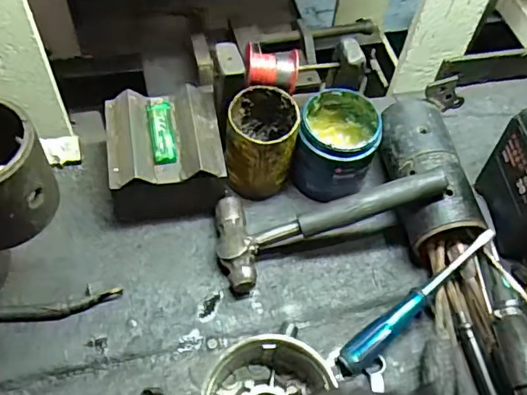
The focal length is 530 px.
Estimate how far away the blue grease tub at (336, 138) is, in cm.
60.5
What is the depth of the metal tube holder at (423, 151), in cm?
60.6
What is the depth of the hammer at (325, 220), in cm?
55.5
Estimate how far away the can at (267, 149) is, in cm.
58.8
